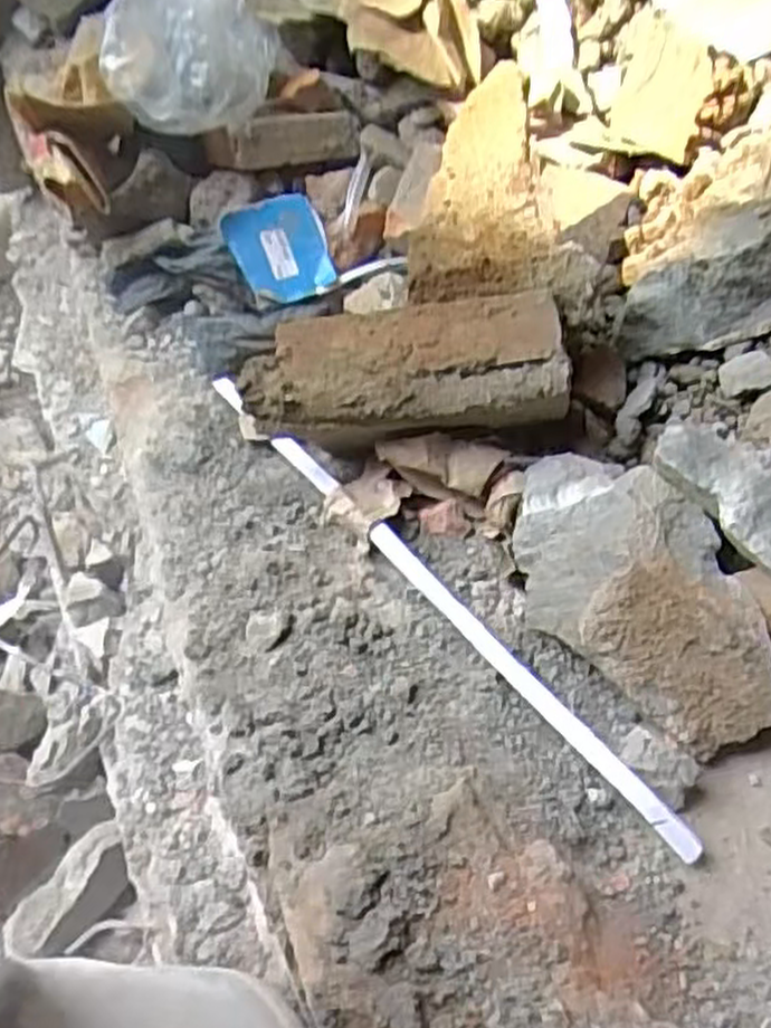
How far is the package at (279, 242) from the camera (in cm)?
75.5
